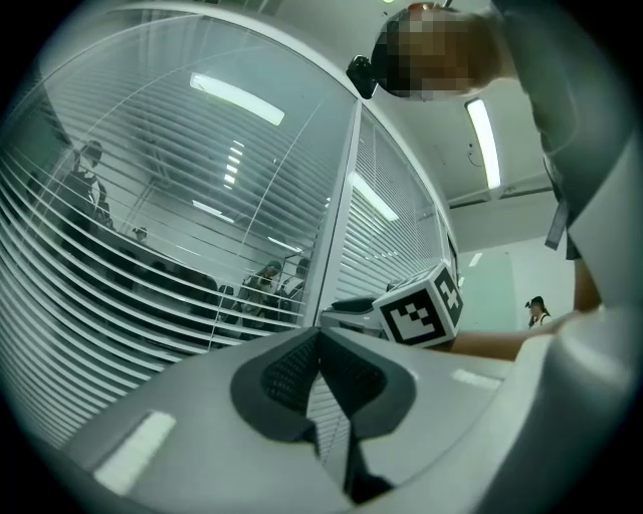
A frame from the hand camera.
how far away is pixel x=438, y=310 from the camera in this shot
Approximately 0.110 m.
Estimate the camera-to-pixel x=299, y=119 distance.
The camera is 0.356 m from pixel x=299, y=119.
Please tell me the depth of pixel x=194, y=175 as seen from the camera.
The camera is 0.198 m from pixel x=194, y=175.
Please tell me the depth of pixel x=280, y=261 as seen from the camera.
0.276 m, roughly.
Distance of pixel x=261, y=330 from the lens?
Looks like 0.233 m.
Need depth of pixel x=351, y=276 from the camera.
I'd say 0.375 m.
